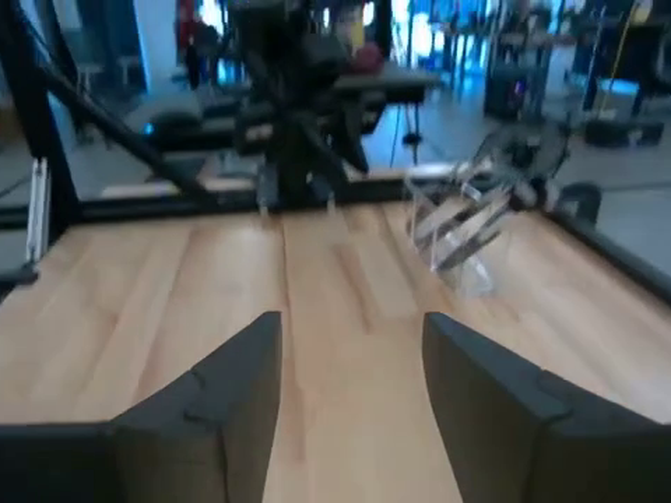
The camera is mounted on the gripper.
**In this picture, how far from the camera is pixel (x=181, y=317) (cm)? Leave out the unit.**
47.3

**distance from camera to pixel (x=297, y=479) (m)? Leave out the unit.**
0.306

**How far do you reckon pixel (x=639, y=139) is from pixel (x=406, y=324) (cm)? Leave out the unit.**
420.0

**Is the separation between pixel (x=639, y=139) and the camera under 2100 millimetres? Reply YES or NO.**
NO

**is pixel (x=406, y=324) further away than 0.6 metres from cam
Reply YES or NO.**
NO

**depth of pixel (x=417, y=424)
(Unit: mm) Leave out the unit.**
349

